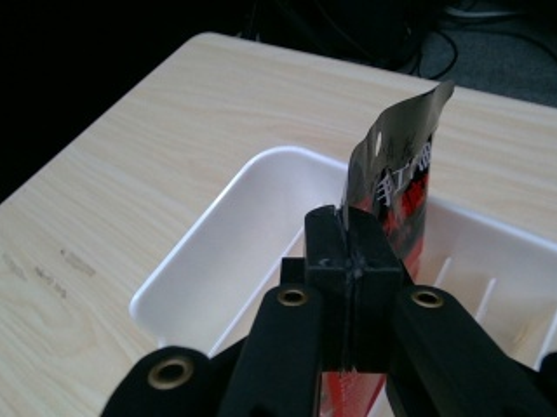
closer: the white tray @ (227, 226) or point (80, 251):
The white tray @ (227, 226)
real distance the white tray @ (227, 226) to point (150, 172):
0.19 metres
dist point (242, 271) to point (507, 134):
0.24 metres
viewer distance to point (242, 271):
0.24 metres
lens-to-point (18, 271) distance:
0.34 metres
